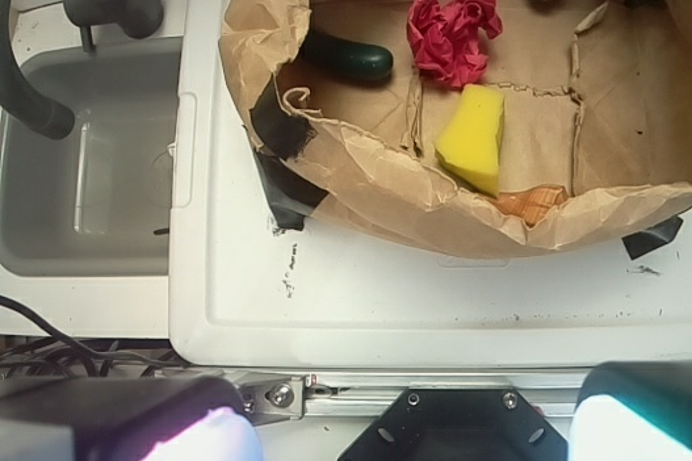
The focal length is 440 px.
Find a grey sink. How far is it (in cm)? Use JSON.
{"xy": [79, 180], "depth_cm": 31.4}
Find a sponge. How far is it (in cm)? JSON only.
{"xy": [475, 138], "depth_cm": 26.1}
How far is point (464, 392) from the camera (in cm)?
27.4
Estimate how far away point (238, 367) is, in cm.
29.3
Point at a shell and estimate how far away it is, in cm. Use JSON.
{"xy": [531, 202], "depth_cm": 26.7}
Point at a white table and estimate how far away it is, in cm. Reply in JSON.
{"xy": [458, 310], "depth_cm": 28.8}
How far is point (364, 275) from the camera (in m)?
0.293
